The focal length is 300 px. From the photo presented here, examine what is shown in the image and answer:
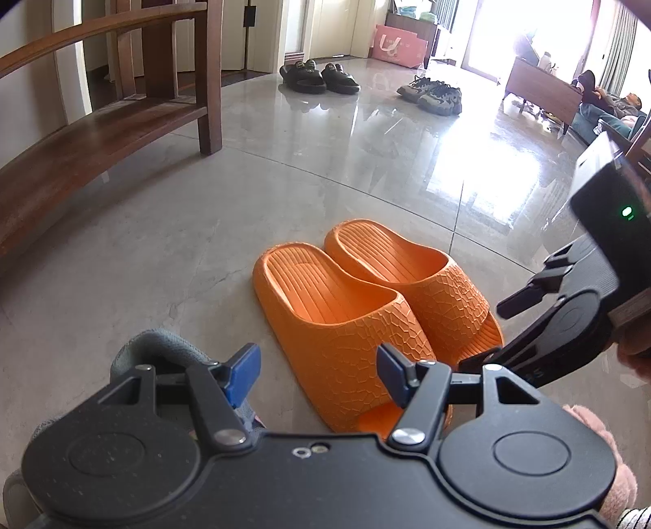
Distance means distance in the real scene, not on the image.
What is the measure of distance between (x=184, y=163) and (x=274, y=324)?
1.170 ft

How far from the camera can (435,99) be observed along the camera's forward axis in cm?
82.3

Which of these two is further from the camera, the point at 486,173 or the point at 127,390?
the point at 486,173

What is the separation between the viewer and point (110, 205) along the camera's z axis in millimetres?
364

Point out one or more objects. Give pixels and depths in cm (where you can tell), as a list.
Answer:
- grey sneaker (163, 346): 16.1 cm
- pink box (399, 45): 151.7 cm
- wooden bench (81, 143): 31.2 cm
- sofa (611, 122)

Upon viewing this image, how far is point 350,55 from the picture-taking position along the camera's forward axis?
61.91 inches

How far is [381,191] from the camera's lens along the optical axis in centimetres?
45.1

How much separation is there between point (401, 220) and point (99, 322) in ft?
1.30

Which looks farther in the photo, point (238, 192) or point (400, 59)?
point (400, 59)

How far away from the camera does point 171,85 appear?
1.343 feet

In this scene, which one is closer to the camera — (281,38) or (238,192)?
(238,192)

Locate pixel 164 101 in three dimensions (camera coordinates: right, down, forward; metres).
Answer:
(-0.280, -0.312, 0.417)

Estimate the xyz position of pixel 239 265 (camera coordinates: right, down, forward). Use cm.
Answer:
(-9.0, -1.3, 31.9)

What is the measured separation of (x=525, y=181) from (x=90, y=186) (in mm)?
948

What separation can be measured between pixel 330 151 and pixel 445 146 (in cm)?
32.0

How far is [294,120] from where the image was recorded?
61.7 centimetres

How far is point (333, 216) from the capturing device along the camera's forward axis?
39.4 centimetres

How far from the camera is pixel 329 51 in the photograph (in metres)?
1.37
